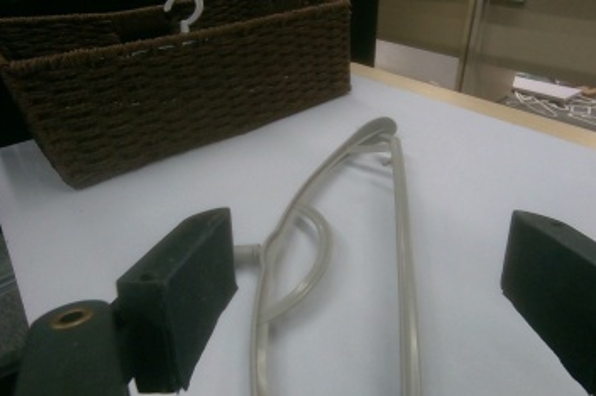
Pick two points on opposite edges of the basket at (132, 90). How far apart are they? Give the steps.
Actual size ≈ 37.2 cm
Edges: (15, 104), (349, 76)
Size in the image = √((349 - 15)² + (104 - 76)²) = 335 px
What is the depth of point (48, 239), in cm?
30.3
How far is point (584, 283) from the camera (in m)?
0.072
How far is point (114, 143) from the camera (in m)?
0.357
